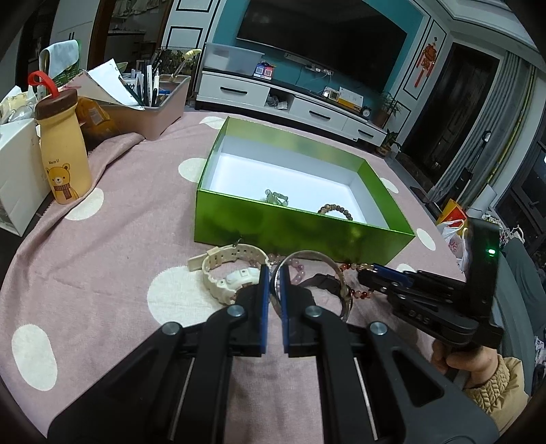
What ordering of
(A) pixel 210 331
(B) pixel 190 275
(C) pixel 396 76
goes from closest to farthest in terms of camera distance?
(A) pixel 210 331 < (B) pixel 190 275 < (C) pixel 396 76

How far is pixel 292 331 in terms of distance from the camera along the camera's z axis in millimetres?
71

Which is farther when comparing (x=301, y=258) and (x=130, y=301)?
(x=301, y=258)

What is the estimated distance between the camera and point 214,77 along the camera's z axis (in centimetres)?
140.8

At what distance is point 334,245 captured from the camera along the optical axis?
0.771 ft

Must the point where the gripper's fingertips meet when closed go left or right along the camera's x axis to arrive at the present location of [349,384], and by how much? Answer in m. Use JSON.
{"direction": "right", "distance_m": 0.022}

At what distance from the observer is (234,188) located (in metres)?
0.30

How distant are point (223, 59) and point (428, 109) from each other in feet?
8.76

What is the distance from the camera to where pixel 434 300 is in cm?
13.6

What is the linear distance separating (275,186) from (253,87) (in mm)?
1609

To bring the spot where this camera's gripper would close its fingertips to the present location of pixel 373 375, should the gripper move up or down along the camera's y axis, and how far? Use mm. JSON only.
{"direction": "down", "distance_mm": 19}

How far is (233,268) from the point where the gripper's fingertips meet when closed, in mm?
94

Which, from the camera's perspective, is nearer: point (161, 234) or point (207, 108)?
point (161, 234)

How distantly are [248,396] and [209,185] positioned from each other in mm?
242

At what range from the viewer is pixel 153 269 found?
178mm

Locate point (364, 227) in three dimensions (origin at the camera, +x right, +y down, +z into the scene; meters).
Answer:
(0.100, 0.012, 0.215)

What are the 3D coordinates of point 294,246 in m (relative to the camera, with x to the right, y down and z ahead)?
(0.024, 0.034, 0.232)

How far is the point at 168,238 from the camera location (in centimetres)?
20.9

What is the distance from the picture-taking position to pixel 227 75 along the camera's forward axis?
1.42 meters

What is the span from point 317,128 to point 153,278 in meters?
2.10

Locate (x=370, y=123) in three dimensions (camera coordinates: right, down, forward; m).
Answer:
(1.074, -1.025, 1.982)

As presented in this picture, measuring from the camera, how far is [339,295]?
221 mm

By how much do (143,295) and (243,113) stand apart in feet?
6.20

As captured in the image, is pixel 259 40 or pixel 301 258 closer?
pixel 301 258

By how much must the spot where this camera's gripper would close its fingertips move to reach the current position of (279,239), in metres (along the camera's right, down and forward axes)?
(0.008, -0.010, 0.091)

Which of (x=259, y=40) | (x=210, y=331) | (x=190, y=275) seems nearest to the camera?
(x=210, y=331)

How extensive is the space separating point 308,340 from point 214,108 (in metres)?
1.95
